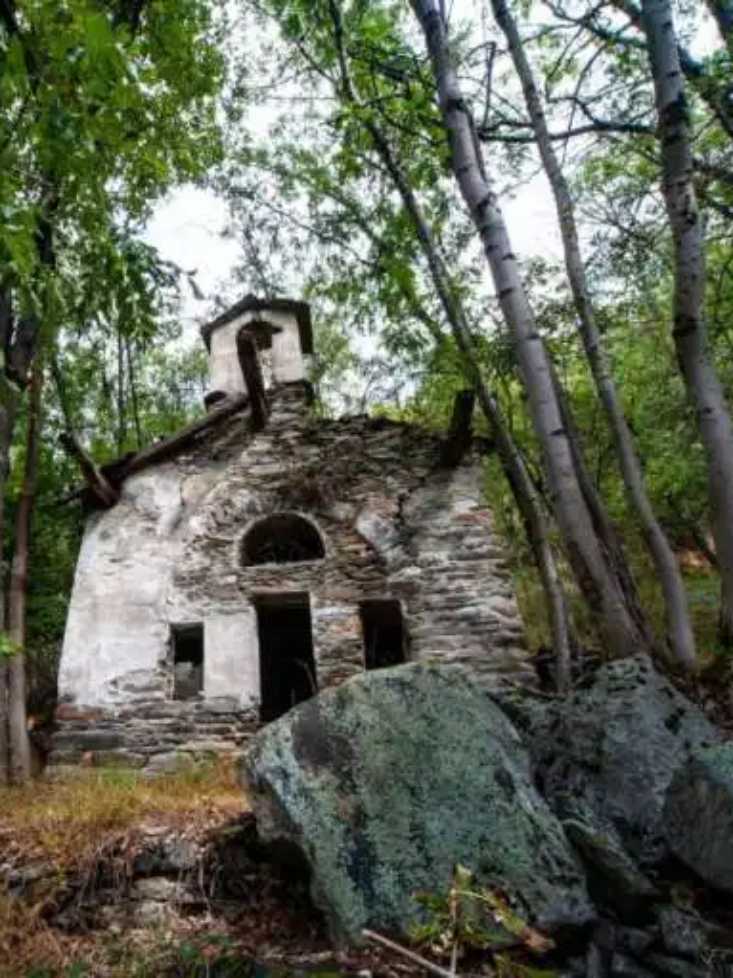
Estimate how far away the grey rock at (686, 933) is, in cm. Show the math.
Opposite edges: (657, 926), (709, 945)
Actual size ≈ 20.6 cm
Size in pixels = √((709 − 657)² + (945 − 926)²) = 55 px
Focal length ≈ 650 px
Distance = focal length × actual size / size in pixels = 650 × 20.6 / 55 = 243.5 cm
